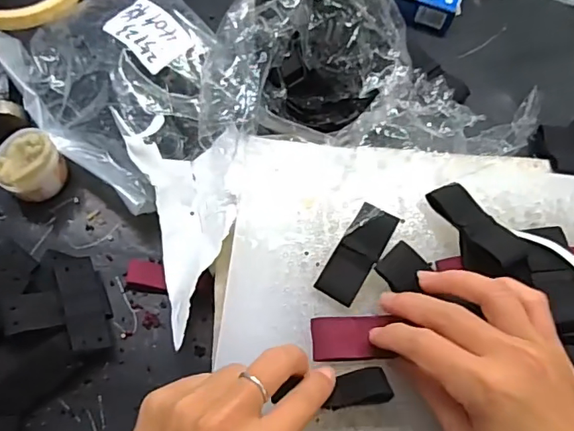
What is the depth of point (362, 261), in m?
0.316
